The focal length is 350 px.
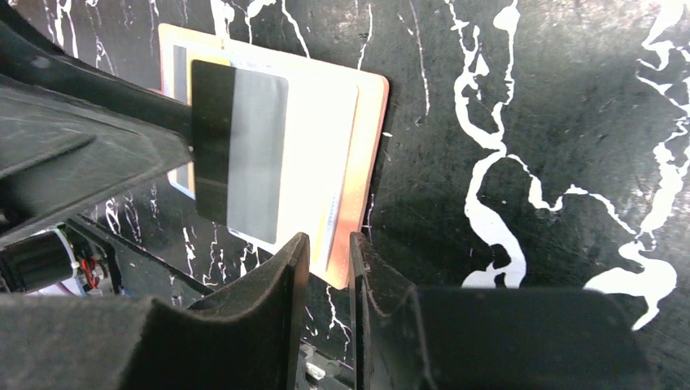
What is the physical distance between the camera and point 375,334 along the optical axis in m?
0.062

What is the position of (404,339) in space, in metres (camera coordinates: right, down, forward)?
(0.008, 0.019, 0.047)

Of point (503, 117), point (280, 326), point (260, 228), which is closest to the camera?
point (280, 326)

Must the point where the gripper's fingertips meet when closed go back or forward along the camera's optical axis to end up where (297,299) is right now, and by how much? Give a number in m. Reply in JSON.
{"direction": "back", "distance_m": 0.023}

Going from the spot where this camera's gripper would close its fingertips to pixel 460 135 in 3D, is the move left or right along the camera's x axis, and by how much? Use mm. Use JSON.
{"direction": "right", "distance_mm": 50}

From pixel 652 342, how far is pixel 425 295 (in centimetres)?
12.1

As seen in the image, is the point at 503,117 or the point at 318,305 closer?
the point at 503,117

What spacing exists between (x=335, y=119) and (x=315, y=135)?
0.042 feet

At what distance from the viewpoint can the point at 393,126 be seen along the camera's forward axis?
5.63 inches

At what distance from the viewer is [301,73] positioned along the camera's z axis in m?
0.155

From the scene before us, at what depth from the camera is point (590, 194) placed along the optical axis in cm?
11.0

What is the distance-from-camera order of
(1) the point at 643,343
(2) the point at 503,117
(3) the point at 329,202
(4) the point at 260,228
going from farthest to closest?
(4) the point at 260,228, (3) the point at 329,202, (2) the point at 503,117, (1) the point at 643,343

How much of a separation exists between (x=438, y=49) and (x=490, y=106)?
28 mm

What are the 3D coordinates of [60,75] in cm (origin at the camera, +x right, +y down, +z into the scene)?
(-13.2, -5.7, 16.2)

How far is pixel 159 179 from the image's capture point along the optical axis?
267 mm

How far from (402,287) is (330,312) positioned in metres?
0.120

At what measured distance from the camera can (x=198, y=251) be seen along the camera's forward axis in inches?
10.39

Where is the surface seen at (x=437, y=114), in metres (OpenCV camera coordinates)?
(0.034, -0.032, 0.132)

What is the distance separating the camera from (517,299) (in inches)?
1.32

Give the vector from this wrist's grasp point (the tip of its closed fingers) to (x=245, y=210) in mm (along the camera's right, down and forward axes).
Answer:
(-46, -11, 41)

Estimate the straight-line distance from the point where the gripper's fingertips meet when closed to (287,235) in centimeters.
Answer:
4.2

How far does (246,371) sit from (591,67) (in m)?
0.120

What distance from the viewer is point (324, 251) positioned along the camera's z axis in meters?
0.177

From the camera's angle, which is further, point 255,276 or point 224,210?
point 224,210

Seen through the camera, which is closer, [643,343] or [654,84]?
[643,343]

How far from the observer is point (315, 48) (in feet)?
0.507
